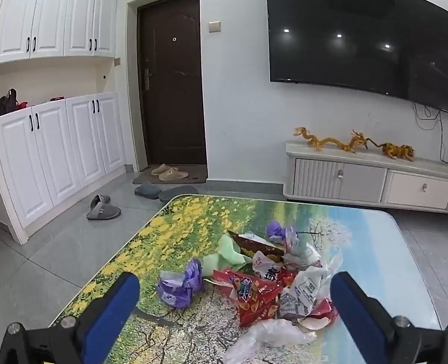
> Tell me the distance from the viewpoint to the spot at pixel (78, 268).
100.4cm
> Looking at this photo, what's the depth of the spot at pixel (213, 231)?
46.1cm
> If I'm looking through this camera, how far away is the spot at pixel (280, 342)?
20.6cm
